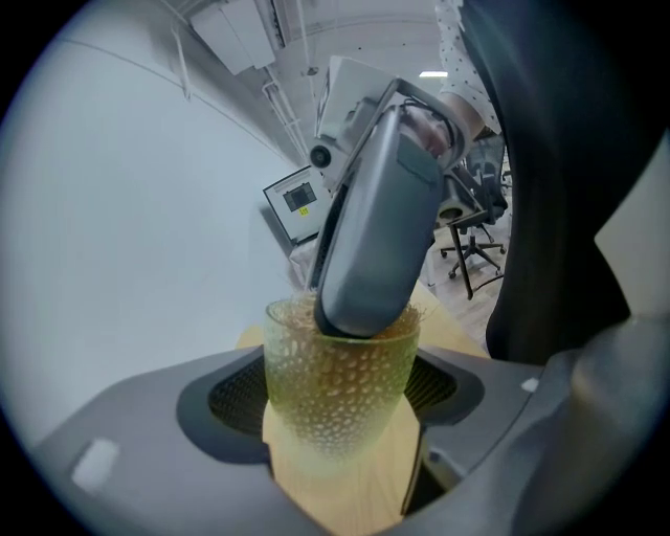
Looking at this photo, is the surface at (426, 211) or the surface at (190, 255) farther from where the picture was taken?

the surface at (190, 255)

Looking at this photo, is the surface at (456, 289) or the surface at (374, 221) farther from where the picture was taken?

the surface at (456, 289)

Looking at this photo, is the surface at (290, 228) or the surface at (274, 177) farther from where the picture was taken?

the surface at (274, 177)

How far back from the lens is the surface at (474, 321)?

807 mm

what's the real distance the surface at (190, 255) to the surface at (474, 321)

1529 mm

